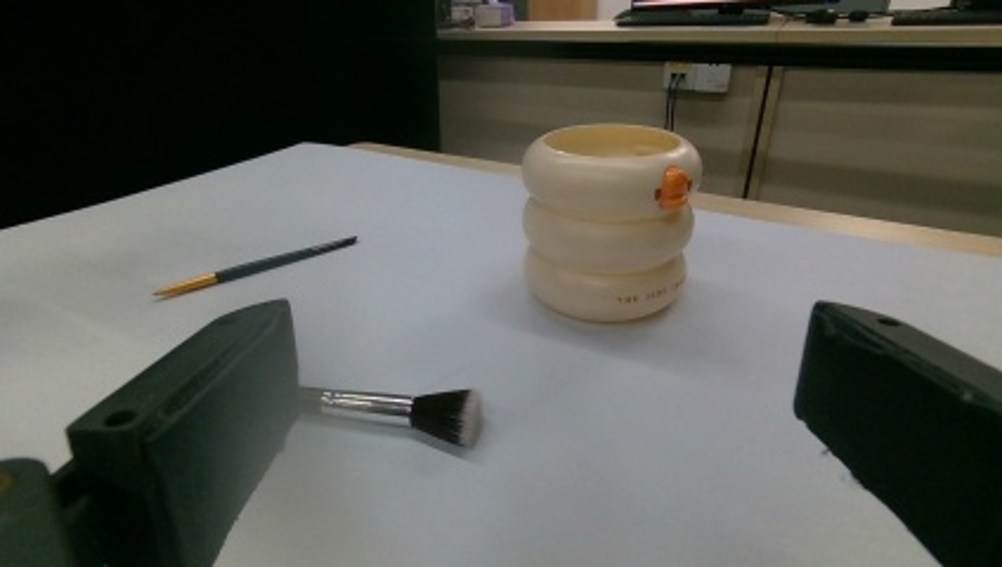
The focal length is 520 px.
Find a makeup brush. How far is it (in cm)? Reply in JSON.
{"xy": [440, 414], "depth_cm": 22.6}
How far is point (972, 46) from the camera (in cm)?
83.1
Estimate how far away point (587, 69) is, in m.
1.550
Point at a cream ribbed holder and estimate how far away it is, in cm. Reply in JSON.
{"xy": [610, 173], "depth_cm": 26.0}
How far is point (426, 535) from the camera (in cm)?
19.1
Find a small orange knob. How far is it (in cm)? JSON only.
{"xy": [677, 183], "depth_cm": 26.1}
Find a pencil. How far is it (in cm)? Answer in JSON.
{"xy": [204, 279], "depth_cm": 36.2}
